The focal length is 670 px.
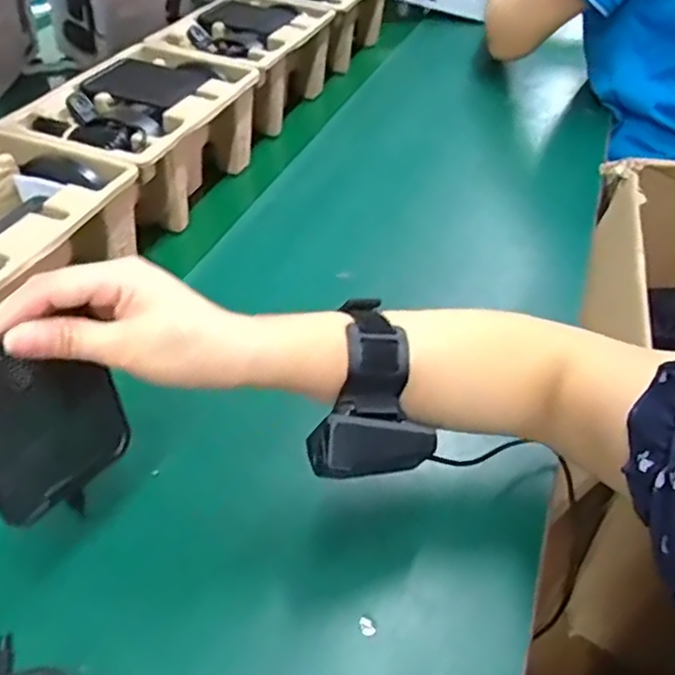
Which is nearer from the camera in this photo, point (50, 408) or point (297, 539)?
point (50, 408)

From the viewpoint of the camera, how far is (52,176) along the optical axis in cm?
56.4

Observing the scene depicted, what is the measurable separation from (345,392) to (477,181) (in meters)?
0.560

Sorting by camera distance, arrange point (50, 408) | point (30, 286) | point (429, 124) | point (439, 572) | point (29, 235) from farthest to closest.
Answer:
point (429, 124)
point (29, 235)
point (439, 572)
point (50, 408)
point (30, 286)

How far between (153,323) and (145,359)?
0.019 metres

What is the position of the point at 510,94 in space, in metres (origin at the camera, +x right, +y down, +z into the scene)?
(0.253, -0.355, 0.965)

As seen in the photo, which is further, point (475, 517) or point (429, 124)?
point (429, 124)

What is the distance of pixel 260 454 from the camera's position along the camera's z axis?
465 millimetres

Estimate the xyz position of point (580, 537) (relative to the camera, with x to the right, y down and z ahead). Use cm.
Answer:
(18.3, 15.1, 49.5)

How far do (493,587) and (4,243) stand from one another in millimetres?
398

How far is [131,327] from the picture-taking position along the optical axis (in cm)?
33.9

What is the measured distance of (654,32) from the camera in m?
0.849

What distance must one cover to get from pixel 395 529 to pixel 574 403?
15.3cm

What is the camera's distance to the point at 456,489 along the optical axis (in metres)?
0.465

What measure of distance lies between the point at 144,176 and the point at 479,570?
41.7 cm

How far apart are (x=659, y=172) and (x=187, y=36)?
1.832 ft

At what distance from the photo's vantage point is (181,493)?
18.16 inches

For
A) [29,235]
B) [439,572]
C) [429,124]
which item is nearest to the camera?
[439,572]

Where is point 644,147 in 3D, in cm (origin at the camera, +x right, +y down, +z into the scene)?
(42.9, -26.5, 90.8)

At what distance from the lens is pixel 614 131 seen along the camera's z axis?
0.921m

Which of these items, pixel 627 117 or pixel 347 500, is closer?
pixel 347 500

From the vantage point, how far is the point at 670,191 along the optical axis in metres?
0.736

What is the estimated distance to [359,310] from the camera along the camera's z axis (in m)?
0.389
